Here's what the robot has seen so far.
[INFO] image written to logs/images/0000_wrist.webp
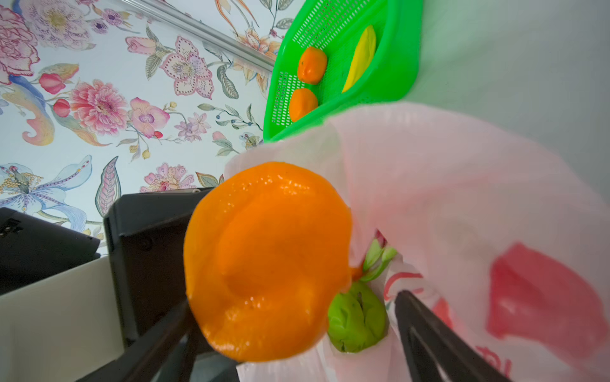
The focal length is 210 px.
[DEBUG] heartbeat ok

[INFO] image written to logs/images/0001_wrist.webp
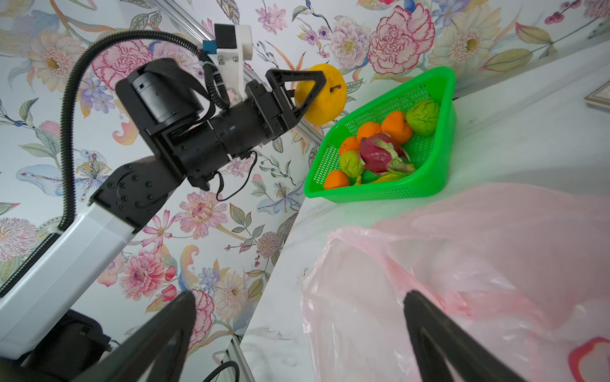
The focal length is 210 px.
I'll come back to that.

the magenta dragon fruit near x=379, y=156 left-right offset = Right by 7.2 in.
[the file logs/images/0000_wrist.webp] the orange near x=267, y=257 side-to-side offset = Left by 0.4 in.
